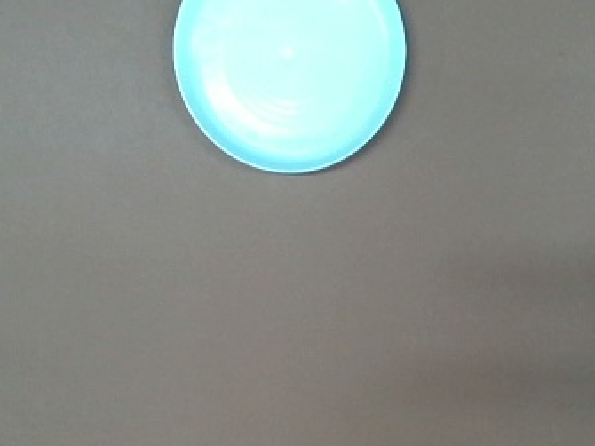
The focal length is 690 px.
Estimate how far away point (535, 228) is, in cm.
58.5
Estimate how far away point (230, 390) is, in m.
0.624
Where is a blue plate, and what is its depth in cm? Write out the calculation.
Location: (292, 43)
Opposite edges: (174, 50), (405, 50)
Span in pixels = 405 - 174 = 231 px
True span ≈ 18.4 cm
Distance from the camera = focal length × true span / span in pixels = 690 × 18.4 / 231 = 55.0 cm
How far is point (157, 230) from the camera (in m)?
0.595
